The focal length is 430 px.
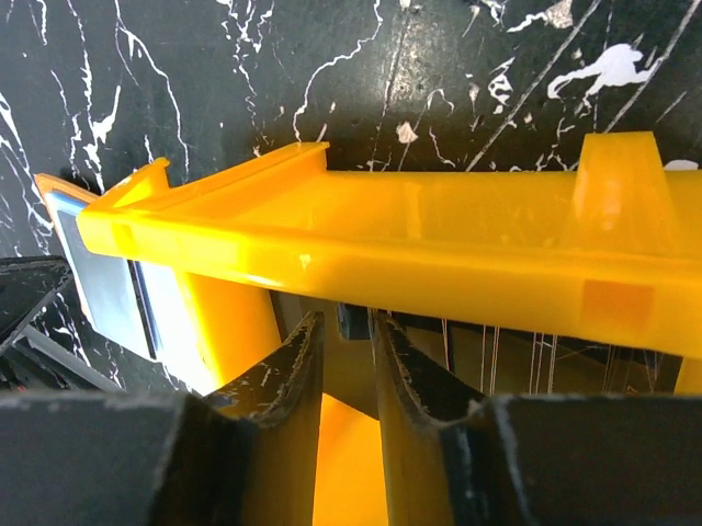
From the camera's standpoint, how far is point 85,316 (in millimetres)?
298

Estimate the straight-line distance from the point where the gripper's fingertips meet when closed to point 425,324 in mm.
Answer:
30

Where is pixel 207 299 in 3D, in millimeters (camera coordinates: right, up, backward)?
(-49, -11, -143)

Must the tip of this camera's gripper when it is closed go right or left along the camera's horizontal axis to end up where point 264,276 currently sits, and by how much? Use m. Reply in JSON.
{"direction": "left", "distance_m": 0.018}

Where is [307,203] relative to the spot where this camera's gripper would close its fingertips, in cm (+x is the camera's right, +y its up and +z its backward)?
(-1.1, 3.7, 3.0)

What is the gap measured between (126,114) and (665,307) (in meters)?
0.203

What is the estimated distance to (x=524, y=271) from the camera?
67 mm

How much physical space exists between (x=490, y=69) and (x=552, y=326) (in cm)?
7.7

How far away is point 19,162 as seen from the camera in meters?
0.245

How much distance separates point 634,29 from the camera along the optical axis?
0.096 meters

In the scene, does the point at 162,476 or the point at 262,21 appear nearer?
the point at 162,476

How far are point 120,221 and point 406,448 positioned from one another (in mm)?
89

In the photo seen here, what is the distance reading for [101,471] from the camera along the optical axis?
0.101 ft

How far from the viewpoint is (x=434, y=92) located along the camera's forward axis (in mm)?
123

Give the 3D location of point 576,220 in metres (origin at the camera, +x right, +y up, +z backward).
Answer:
(0.040, 0.008, -0.077)

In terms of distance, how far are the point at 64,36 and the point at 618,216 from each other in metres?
0.219

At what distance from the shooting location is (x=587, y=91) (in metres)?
0.106

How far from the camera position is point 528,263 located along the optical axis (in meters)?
0.067

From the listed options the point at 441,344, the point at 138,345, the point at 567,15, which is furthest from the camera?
the point at 138,345

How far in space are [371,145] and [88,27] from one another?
0.431 feet

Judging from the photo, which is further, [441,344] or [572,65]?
[441,344]

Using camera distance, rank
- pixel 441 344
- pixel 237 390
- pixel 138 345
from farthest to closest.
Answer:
pixel 138 345
pixel 441 344
pixel 237 390

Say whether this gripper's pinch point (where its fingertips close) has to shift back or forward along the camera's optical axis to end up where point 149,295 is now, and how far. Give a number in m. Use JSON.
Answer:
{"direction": "forward", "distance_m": 0.070}

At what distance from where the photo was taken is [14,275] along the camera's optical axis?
24.3cm

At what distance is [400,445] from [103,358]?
310mm

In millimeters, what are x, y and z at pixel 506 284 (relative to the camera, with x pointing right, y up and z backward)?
(24, -3, -69)

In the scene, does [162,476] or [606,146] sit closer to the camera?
[162,476]
